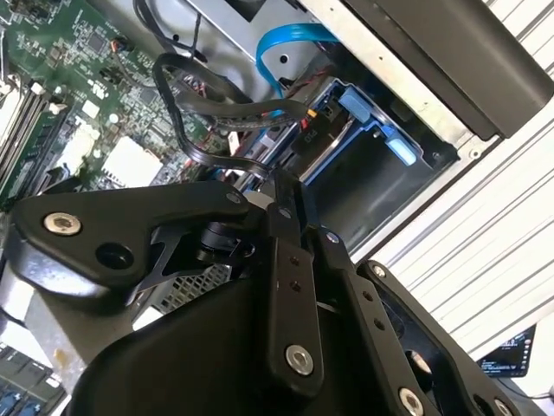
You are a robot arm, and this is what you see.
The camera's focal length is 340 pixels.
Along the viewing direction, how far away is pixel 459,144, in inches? 6.1
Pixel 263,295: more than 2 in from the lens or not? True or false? true
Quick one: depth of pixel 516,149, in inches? 12.0
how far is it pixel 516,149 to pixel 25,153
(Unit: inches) 17.7
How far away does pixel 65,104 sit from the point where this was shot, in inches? 12.4
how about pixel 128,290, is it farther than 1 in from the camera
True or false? true
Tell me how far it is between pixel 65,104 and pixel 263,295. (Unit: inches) 12.8
